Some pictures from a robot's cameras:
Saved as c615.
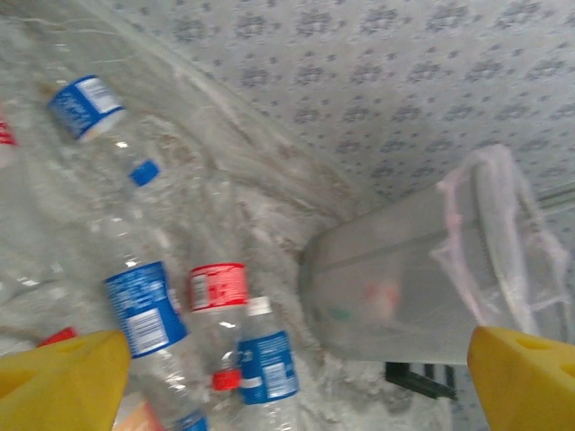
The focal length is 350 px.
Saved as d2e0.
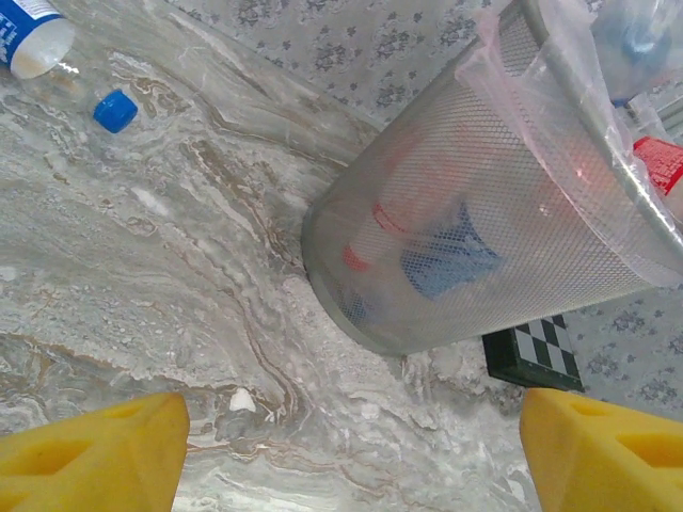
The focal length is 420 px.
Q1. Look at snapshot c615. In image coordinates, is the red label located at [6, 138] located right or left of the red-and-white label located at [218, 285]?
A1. Left.

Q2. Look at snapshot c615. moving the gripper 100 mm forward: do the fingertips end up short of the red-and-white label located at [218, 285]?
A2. Yes.

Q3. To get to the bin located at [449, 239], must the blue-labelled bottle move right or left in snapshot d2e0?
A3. Right.

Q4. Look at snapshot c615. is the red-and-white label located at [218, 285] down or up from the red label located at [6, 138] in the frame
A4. Down.

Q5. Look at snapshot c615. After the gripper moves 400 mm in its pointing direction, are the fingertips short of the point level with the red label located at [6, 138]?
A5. No.

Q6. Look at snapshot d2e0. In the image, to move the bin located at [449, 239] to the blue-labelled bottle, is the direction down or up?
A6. Up.

